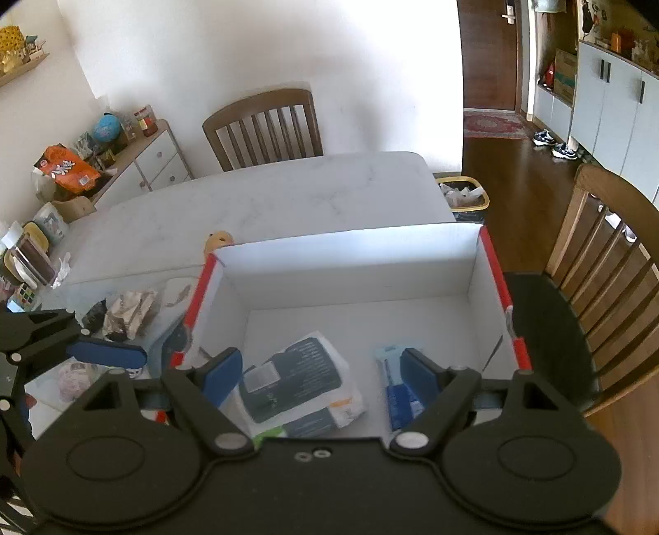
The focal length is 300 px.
- the point at (139,156) or the point at (557,350) in front: the point at (557,350)
- the point at (330,355) or the point at (417,27) in front: the point at (330,355)
- the point at (566,153) or the point at (449,294) in front: the point at (449,294)
- distance from camera to the point at (204,160): 125.0cm
- the point at (330,355) → the point at (417,27) length: 109.1cm
